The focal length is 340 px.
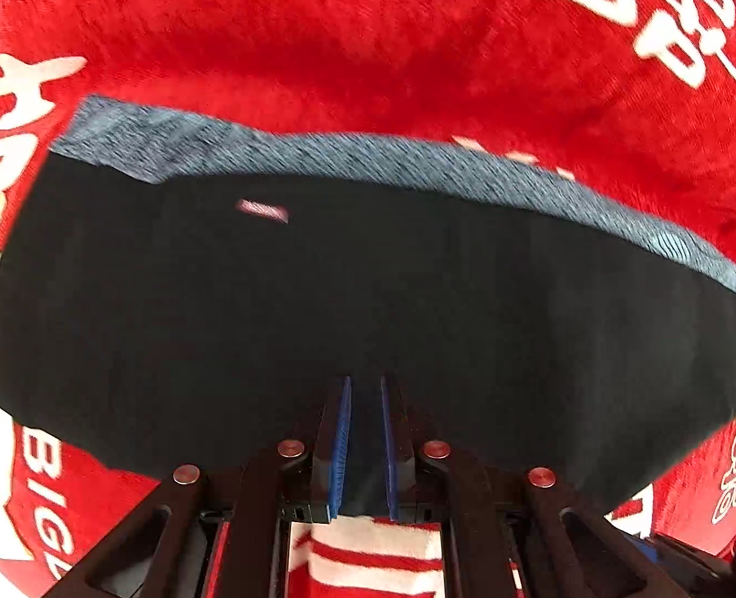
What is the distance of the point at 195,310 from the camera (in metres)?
0.143

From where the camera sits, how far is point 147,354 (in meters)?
0.138

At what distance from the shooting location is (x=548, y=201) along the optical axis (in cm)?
17.4

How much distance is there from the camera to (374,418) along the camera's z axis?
0.141 meters

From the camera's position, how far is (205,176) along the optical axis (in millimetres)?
152

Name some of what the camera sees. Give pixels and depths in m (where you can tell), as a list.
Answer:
- red plush blanket [364,29]
- black pants [364,293]: 0.154 m

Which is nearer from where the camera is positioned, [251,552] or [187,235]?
[251,552]

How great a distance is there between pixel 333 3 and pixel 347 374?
192 mm

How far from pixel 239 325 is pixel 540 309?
0.148m

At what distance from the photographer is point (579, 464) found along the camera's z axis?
5.69 inches

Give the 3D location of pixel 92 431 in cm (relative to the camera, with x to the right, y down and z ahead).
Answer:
(-14.4, 7.0, 12.4)

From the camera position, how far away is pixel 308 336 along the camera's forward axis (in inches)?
5.82

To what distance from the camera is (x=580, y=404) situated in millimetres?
152

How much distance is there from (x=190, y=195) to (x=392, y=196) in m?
0.103

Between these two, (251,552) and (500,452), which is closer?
(251,552)

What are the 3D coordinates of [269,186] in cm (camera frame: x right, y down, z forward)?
(-4.9, -5.6, 15.6)

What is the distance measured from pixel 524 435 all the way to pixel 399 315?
0.088 m
